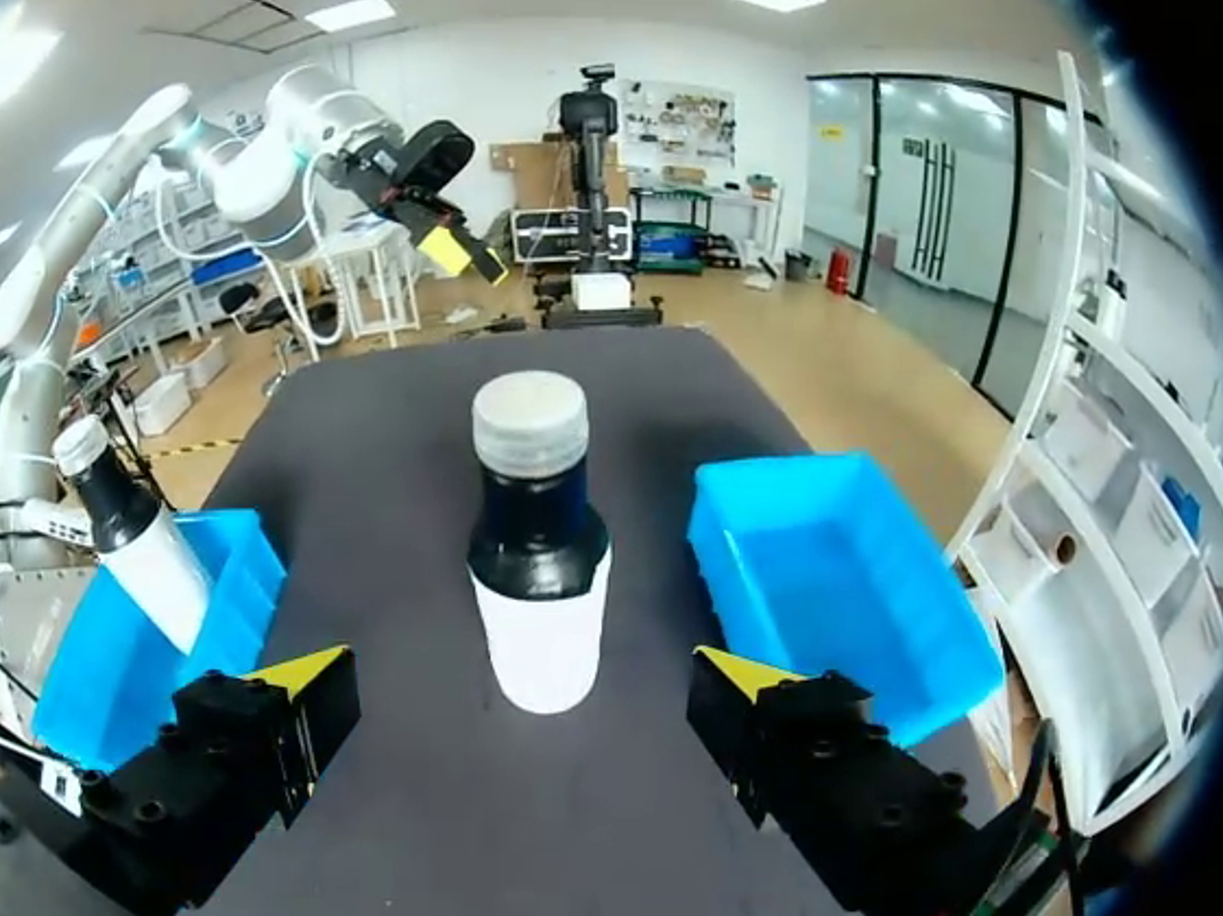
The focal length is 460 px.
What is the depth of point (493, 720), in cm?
25.8
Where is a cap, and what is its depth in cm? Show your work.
Location: (533, 411)
Edges: (474, 425), (587, 425)
Span in the image = 587 - 474 = 113 px
Real span ≈ 3.8 cm
Depth = focal length · real span / span in the image = 460 · 3.8 / 113 = 15.5 cm
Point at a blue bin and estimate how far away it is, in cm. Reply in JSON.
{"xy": [822, 572], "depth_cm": 31.4}
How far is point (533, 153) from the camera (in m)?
2.923
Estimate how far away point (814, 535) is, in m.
0.341
